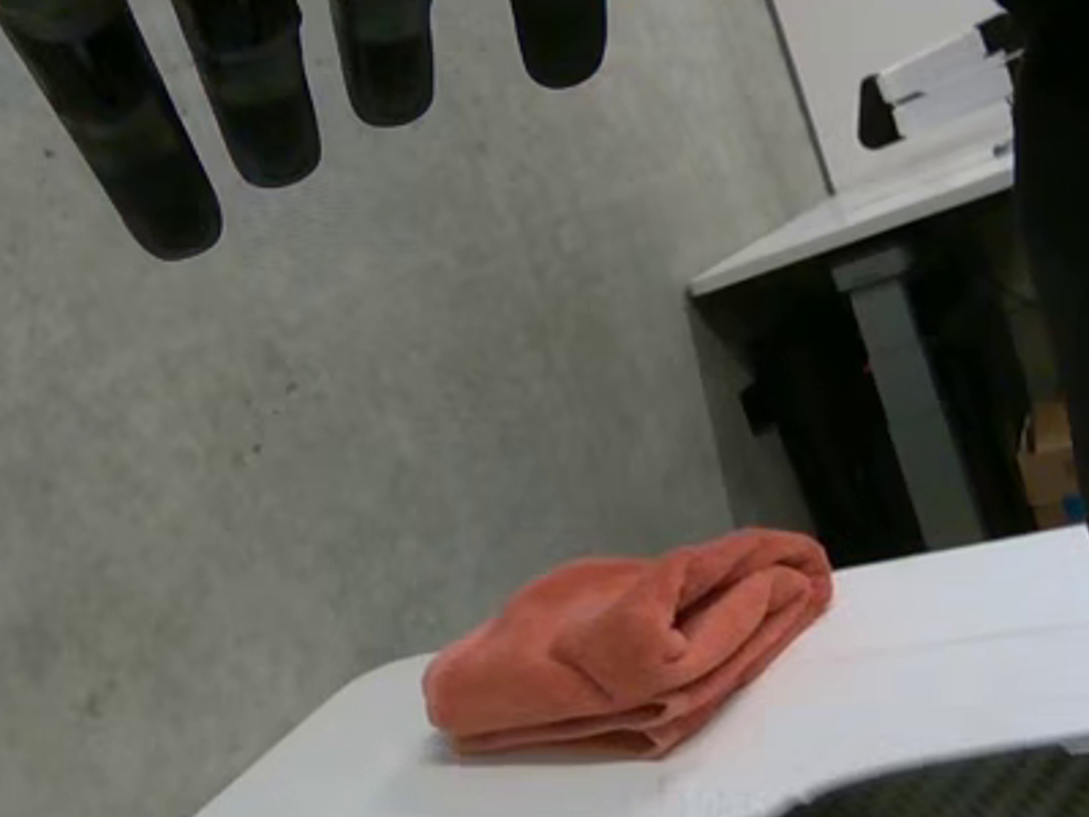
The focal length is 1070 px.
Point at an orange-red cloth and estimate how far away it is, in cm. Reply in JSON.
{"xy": [611, 652], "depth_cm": 54.8}
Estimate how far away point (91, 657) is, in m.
0.711
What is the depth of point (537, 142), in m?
1.409
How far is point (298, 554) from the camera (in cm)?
89.2
